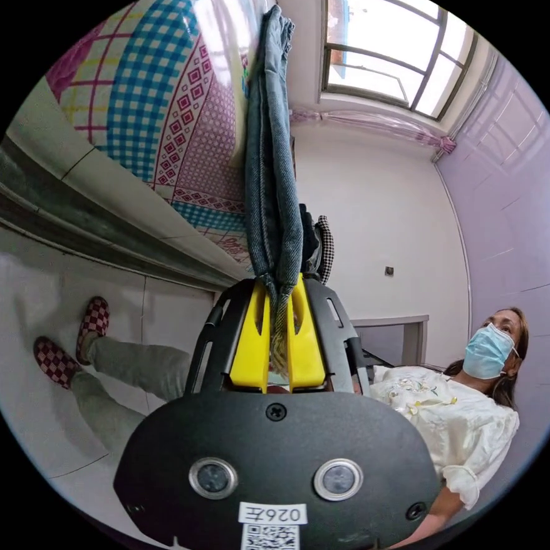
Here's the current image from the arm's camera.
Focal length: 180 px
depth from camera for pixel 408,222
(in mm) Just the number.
1583
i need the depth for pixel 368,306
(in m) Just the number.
1.54
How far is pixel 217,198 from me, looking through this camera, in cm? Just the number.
16
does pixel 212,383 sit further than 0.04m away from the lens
Yes.
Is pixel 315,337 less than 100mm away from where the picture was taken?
Yes.
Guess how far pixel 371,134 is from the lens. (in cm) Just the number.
161
